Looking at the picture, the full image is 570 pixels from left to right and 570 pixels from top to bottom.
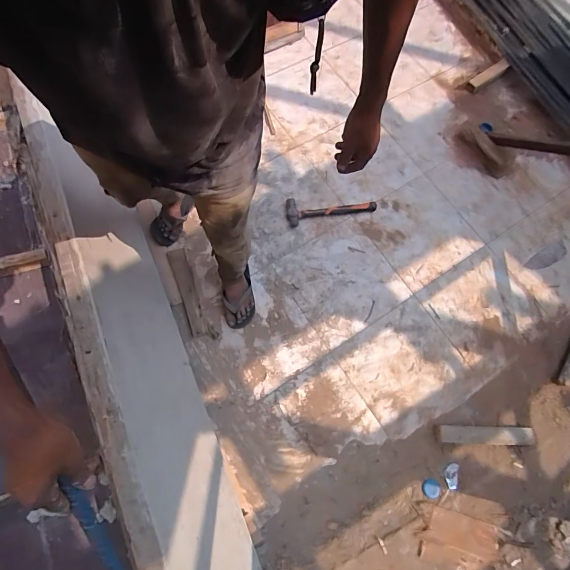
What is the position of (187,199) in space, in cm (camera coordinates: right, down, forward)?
(-37.1, -32.5, 132.1)

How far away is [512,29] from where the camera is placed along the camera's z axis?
60.59 inches

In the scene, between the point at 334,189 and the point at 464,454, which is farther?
the point at 334,189

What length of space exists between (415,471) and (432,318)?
53.0cm

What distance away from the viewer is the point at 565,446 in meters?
1.202

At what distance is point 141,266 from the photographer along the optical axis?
113.0cm

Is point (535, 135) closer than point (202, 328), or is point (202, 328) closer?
point (202, 328)

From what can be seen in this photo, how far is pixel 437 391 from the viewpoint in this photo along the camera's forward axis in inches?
48.40

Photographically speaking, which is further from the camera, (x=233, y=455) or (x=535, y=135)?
(x=535, y=135)

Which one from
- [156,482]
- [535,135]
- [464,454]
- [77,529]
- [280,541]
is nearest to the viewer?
[156,482]

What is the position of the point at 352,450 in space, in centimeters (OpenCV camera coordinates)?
(22.1, 54.0, 113.4)

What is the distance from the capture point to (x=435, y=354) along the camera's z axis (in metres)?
1.259

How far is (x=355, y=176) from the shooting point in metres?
1.441

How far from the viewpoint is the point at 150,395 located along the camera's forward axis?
2.678ft

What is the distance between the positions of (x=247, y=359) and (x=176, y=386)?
0.969 feet

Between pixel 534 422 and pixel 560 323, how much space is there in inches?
15.11

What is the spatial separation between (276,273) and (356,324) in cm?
35.2

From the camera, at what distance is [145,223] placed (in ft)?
4.335

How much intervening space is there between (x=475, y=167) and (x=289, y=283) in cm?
95.3

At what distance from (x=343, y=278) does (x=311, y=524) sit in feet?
2.682

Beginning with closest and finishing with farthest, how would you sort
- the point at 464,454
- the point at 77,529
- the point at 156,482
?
the point at 156,482 < the point at 77,529 < the point at 464,454

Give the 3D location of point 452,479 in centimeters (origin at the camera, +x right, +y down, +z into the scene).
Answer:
(54.6, 63.6, 113.5)

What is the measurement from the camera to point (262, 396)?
1.181 metres
